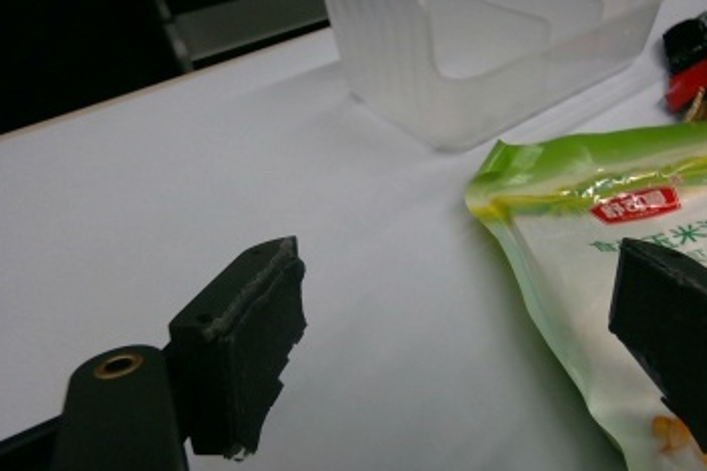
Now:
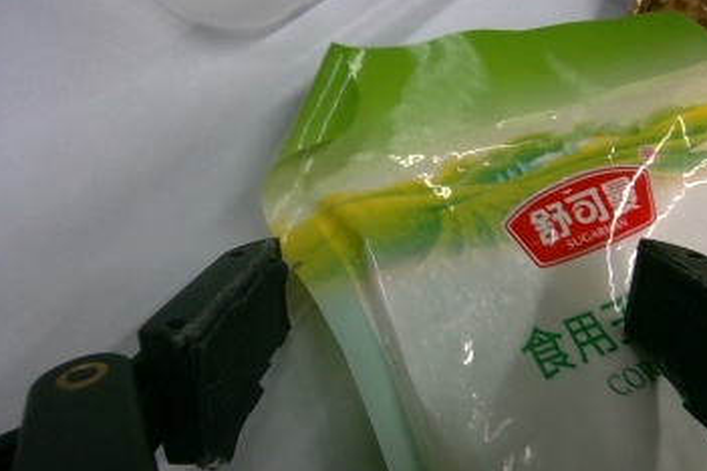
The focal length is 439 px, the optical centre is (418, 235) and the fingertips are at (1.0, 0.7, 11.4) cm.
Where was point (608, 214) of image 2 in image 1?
[646, 207]
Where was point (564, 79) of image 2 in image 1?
[629, 150]
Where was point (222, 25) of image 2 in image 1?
[450, 144]
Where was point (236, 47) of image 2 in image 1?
[455, 154]
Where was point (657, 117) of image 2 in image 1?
[683, 162]
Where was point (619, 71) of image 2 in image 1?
[660, 143]
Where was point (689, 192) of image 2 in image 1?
[703, 195]
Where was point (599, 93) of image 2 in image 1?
[649, 155]
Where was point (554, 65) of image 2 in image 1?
[623, 145]
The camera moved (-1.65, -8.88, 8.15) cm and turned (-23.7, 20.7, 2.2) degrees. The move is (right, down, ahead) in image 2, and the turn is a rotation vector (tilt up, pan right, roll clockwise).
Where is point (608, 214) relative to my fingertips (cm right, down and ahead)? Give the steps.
Match in image 1: (646, 207)
Lens distortion: small
With the camera's turn undone = (646, 207) rotated by (23.7, -20.7, -2.2) degrees = (478, 15)
Disparity in y = 15 − 214 = -199 px
Pixels from centre = 15 − 235 = -220 px
Depth = (focal length × move down − pixels from centre × move ahead) / disparity = (439 × (-8.88) − (-220) × 8.15) / (-199) = (-3898.32 − (-1793)) / (-199) = -2105.32 / (-199) = 10.6 cm
Right of the camera = (x − centre x) × depth / focal length = (608 − 418) × 10.6 / 439 = 4.6 cm
Down from the camera = (y − centre y) × depth / focal length = (214 − 235) × 10.6 / 439 = -0.5 cm
Offset = (right, down, depth) − fingertips = (4.6, -0.5, 10.6) − (1.0, 0.7, 11.4) = (3.6, -1.2, -0.8) cm
Would closing now pinch that exact spot? maybe
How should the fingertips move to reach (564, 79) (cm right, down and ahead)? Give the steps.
Match in image 1: (629, 150)
Lens distortion: small
With the camera's turn undone = (629, 150) rotated by (23.7, -20.7, -2.2) degrees = (468, -54)
Disparity in y = -54 − 79 = -133 px
Pixels from centre = -54 − 235 = -289 px
Depth = (focal length × move down − pixels from centre × move ahead) / disparity = (439 × (-8.88) − (-289) × 8.15) / (-133) = (-3898.32 − (-2355.35)) / (-133) = -1542.97 / (-133) = 11.6 cm
Right of the camera = (x − centre x) × depth / focal length = (564 − 418) × 11.6 / 439 = 3.9 cm
Down from the camera = (y − centre y) × depth / focal length = (79 − 235) × 11.6 / 439 = -4.1 cm
Offset = (right, down, depth) − fingertips = (3.9, -4.1, 11.6) − (1.0, 0.7, 11.4) = (2.9, -4.8, 0.2) cm
Would closing now pinch that exact spot? no
